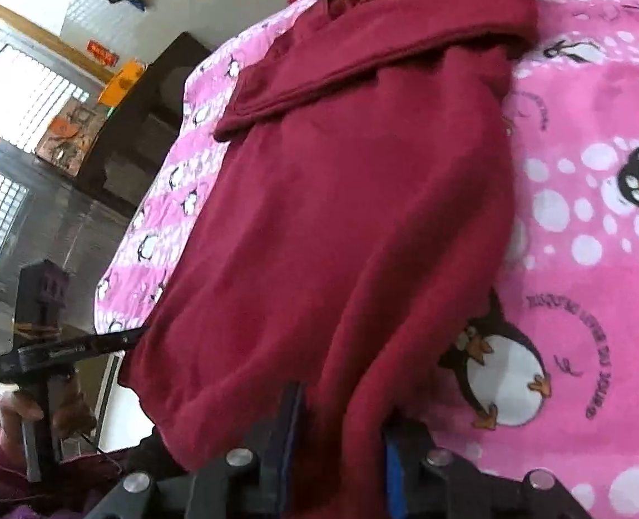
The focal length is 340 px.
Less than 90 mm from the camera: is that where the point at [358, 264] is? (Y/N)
N
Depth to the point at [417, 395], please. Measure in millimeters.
126 mm
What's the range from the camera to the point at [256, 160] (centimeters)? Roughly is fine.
32 cm
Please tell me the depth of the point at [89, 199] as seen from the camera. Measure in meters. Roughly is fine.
2.01 m
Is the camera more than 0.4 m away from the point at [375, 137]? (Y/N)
N
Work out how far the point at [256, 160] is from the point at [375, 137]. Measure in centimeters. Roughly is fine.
14 cm
